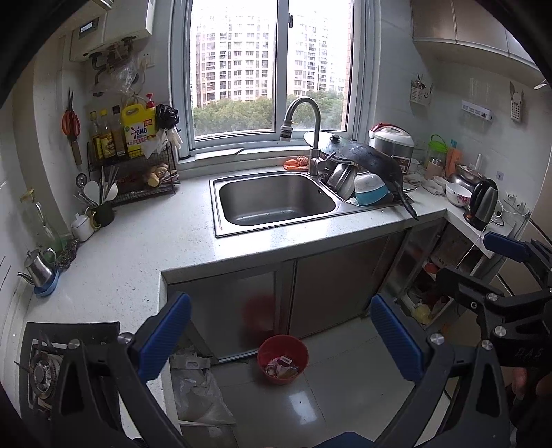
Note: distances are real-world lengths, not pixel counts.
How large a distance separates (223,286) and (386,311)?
0.469 metres

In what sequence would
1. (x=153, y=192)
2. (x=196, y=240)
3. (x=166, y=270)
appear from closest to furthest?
(x=166, y=270)
(x=196, y=240)
(x=153, y=192)

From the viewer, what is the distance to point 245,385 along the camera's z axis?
0.748 metres

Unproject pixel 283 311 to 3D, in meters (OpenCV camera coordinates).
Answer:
(0.015, 0.271, 0.677)

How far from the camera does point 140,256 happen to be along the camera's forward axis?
438mm

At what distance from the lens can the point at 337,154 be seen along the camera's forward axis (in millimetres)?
766

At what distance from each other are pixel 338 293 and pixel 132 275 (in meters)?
0.666

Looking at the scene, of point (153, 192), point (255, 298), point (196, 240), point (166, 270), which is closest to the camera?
point (166, 270)

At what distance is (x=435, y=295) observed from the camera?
33.72 inches

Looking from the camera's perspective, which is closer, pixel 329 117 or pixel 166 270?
pixel 166 270

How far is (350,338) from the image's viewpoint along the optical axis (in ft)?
3.090

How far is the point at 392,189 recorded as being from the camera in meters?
0.607

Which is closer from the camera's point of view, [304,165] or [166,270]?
[166,270]

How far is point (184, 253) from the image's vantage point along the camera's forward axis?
45.3cm

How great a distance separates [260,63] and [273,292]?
0.907 m

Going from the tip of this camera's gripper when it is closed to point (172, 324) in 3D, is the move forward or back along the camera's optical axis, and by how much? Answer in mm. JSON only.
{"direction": "back", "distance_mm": 44}

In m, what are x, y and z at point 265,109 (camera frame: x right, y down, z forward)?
(-0.058, -0.554, 0.847)

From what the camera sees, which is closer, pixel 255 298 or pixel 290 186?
pixel 255 298

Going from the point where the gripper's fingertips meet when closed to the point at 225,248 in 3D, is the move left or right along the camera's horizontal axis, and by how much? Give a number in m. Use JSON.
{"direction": "left", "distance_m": 0.122}

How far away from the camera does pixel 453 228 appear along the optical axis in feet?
2.459

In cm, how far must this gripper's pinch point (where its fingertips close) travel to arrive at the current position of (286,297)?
52.9

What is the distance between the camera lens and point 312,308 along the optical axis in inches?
29.02

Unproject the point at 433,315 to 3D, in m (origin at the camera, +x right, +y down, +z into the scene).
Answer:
(0.801, 0.439, 0.810)

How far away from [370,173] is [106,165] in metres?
0.912

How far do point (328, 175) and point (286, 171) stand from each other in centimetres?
17.5

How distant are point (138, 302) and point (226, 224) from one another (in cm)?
29.9

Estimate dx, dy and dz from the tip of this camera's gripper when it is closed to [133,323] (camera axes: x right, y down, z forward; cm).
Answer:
(-26.3, 13.4, 16.0)
